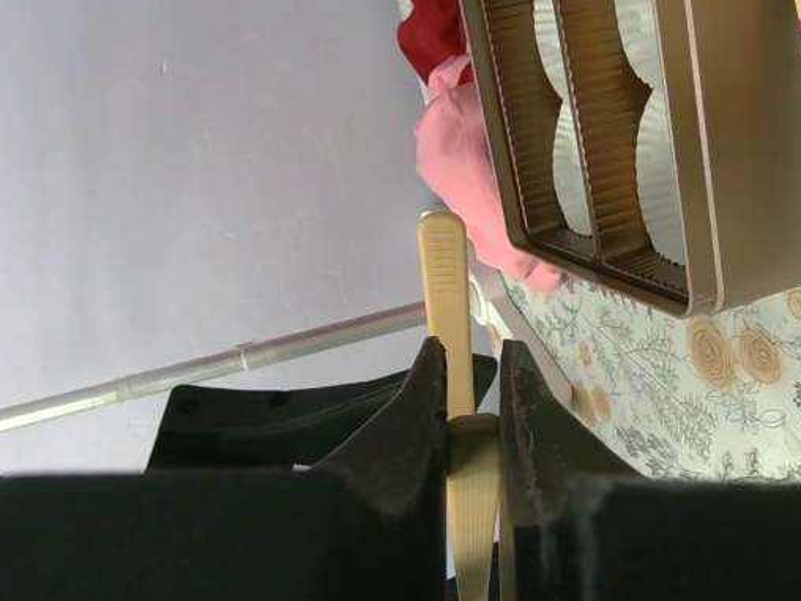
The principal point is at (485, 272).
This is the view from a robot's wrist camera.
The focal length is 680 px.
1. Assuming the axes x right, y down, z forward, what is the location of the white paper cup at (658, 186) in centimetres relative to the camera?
8.3, -4.1, 32.7
